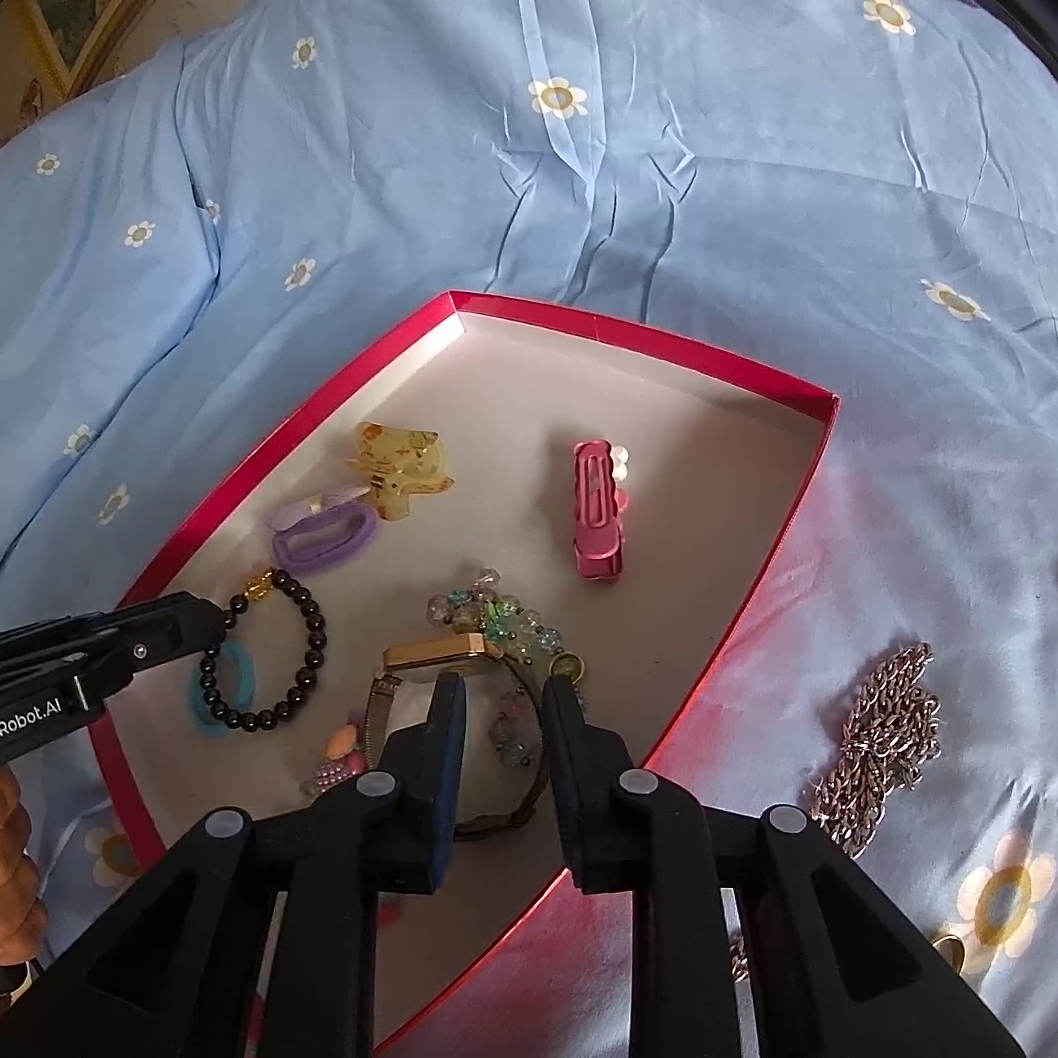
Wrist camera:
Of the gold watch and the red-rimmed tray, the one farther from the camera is the red-rimmed tray.
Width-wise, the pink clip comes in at 2 centimeters.
